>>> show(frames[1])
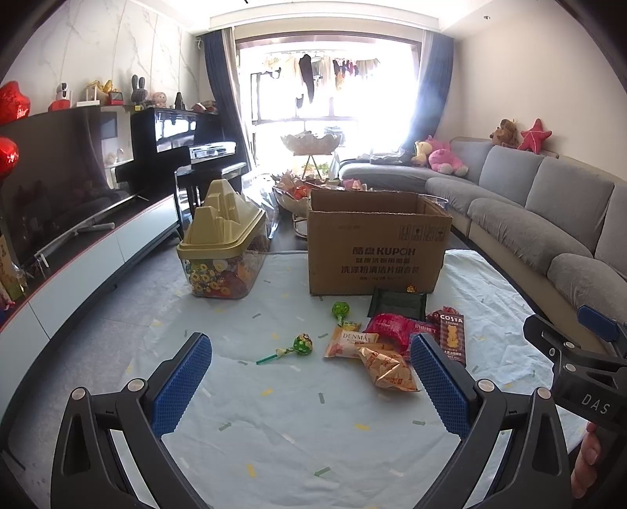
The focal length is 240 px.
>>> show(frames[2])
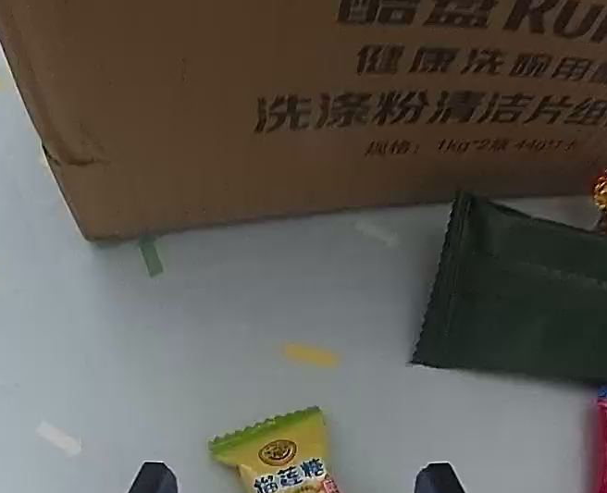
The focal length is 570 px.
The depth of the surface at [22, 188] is 17.8cm.
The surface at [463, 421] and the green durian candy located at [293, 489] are 5.4cm apart.
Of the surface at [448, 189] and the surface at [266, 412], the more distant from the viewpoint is the surface at [448, 189].
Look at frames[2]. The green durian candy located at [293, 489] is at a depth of 13.1cm.
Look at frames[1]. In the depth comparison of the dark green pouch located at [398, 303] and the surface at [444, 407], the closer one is the surface at [444, 407].
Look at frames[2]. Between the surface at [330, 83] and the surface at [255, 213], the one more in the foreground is the surface at [330, 83].
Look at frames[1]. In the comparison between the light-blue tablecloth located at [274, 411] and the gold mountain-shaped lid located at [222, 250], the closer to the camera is the light-blue tablecloth.
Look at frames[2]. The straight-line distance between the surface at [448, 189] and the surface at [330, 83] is 6.9cm.
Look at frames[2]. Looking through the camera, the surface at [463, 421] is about 15.3cm away.
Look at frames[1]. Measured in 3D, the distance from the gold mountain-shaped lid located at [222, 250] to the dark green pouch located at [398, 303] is 28.4cm.
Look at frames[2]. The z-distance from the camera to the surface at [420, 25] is 11.2cm.
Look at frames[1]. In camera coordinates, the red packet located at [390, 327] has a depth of 29.3cm.
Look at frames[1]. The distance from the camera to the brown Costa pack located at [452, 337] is 27.9cm.
